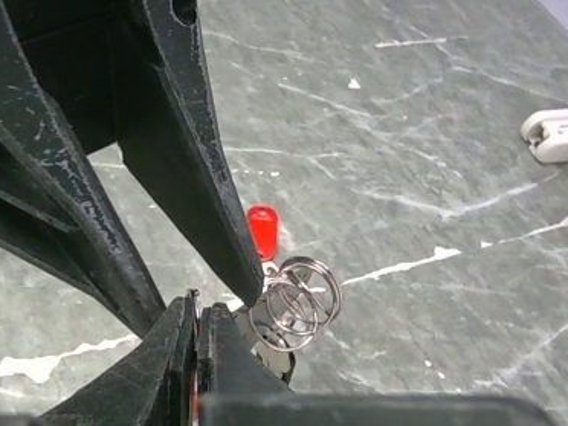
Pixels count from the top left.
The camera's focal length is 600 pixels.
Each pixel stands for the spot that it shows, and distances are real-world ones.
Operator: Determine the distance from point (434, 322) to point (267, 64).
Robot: approximately 0.264 m
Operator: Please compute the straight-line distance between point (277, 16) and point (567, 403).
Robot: approximately 0.405 m
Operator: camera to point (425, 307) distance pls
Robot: approximately 0.414 m
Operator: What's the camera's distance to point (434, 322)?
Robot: approximately 0.409 m
